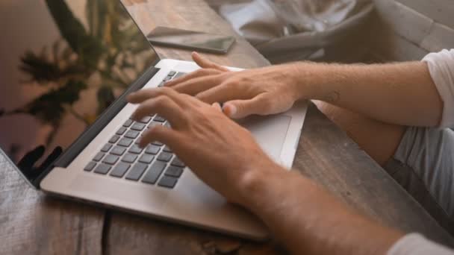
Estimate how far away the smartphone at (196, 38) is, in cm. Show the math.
Opposite edges: (147, 34), (231, 47)
Real size across the line of sight ≈ 21.7 cm
Size in the image = sqrt((231 - 147)^2 + (47 - 34)^2) = 85 px
Focal length ≈ 360 px
Depth = focal length * real size / size in the image = 360 * 21.7 / 85 = 91.9 cm
